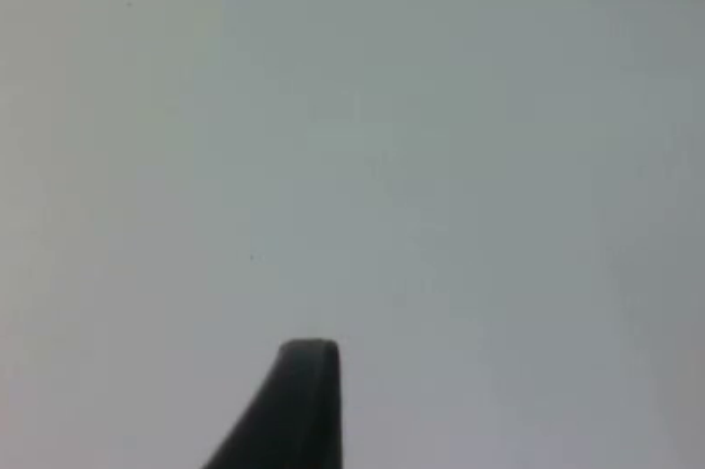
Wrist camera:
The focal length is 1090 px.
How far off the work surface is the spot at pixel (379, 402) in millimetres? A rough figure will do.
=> about 0 millimeters
